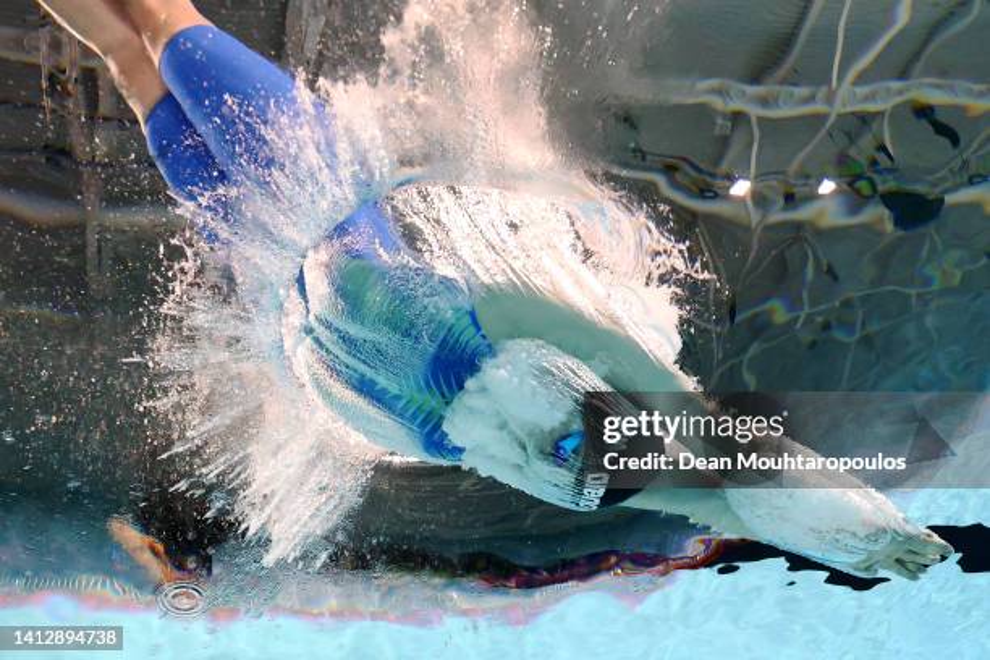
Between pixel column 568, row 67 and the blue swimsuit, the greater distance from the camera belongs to pixel column 568, row 67.
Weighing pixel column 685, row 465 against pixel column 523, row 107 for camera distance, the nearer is pixel column 685, row 465.
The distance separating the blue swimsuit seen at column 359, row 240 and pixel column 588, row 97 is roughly 1.06m.
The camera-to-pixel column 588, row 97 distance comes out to 2.80m.
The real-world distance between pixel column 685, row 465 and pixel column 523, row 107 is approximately 1.14m.
